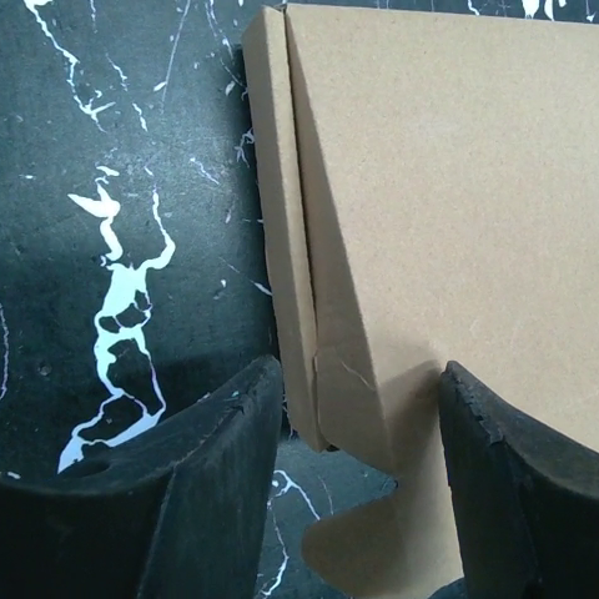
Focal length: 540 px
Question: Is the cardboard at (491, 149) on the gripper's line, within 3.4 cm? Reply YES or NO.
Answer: NO

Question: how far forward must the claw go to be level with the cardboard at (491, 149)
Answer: About 6.3 cm along the axis.

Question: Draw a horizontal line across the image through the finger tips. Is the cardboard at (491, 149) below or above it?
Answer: In the image, the cardboard at (491, 149) is above the finger tips.

